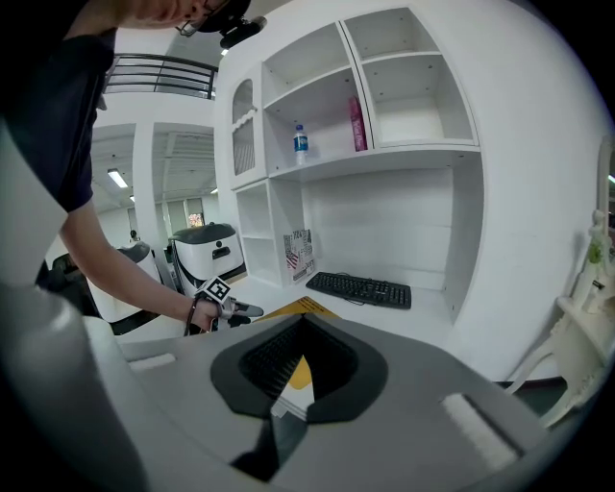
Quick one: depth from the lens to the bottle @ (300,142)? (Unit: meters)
0.555 m.

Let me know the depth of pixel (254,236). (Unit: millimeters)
699 mm.

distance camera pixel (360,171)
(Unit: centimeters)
56.3 cm.

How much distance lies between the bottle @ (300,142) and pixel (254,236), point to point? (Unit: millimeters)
490 mm.

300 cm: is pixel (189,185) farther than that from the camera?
Yes.

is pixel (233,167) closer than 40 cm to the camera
No.

